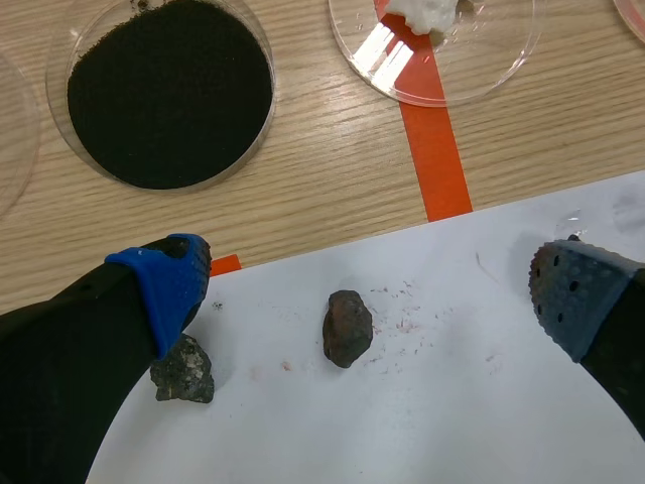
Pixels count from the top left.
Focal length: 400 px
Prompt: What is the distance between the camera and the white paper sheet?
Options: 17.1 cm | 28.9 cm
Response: 17.1 cm

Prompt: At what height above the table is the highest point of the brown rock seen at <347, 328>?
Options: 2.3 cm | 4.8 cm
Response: 2.3 cm

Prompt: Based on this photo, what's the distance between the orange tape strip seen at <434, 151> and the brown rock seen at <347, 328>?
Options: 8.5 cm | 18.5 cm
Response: 8.5 cm

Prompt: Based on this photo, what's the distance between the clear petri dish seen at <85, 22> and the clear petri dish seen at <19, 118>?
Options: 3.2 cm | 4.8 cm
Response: 4.8 cm

